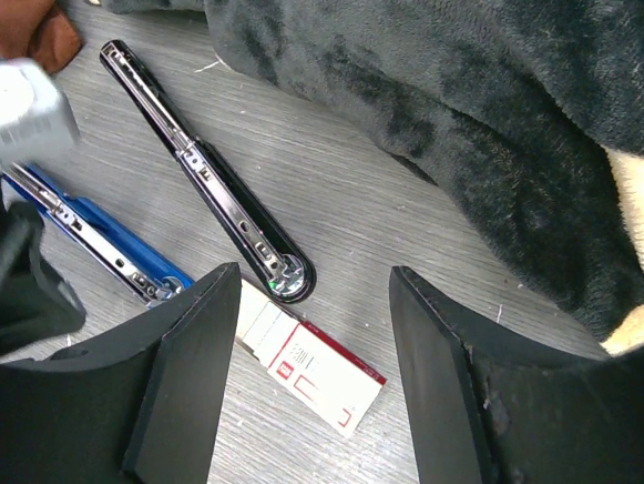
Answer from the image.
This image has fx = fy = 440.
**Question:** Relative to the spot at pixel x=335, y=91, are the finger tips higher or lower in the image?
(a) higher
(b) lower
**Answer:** b

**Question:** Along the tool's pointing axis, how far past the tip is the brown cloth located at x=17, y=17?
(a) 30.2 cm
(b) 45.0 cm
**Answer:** a

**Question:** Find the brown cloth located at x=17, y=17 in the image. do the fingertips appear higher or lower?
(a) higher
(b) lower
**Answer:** b

